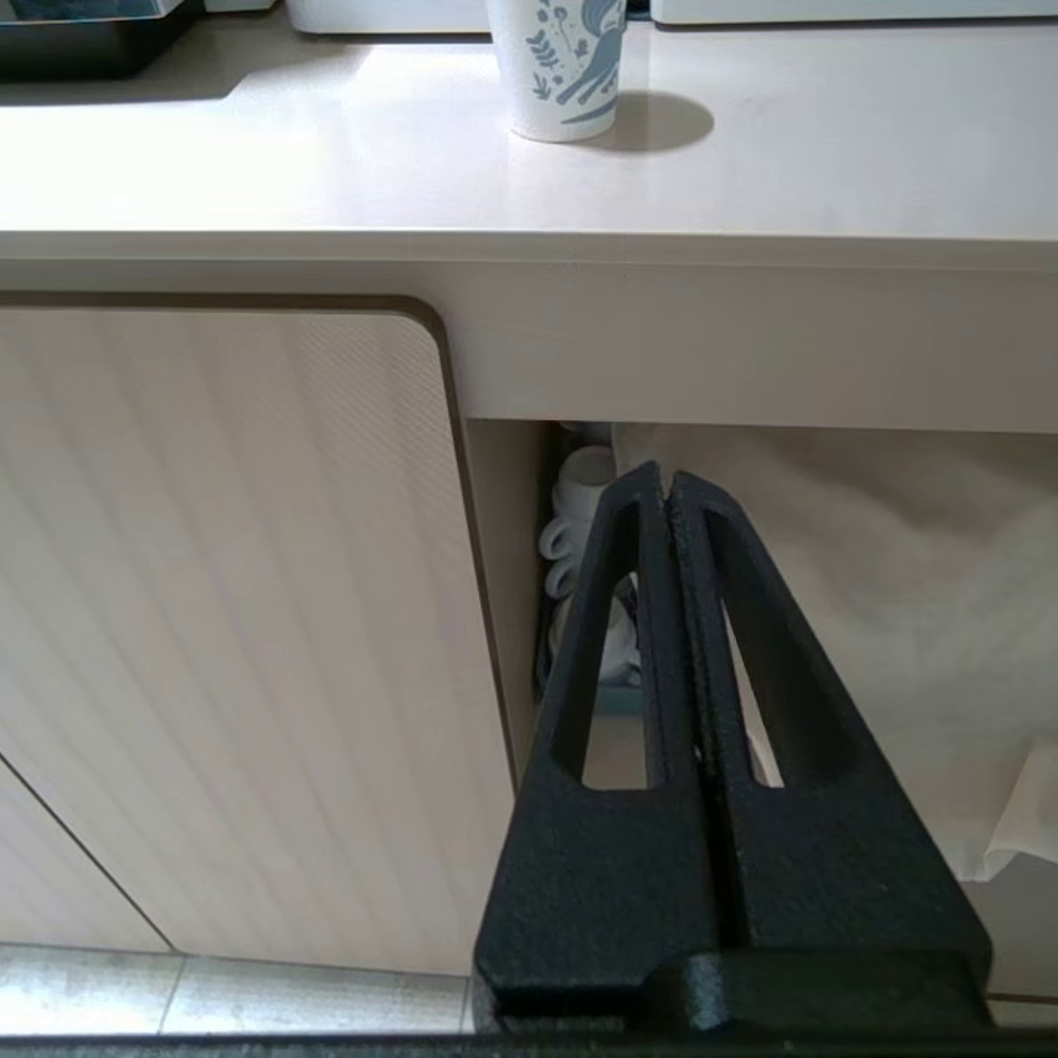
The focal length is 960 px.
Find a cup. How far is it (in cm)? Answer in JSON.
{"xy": [553, 100], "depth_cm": 44.5}
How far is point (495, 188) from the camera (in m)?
0.431
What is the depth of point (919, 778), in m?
0.755
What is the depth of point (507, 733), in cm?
68.4
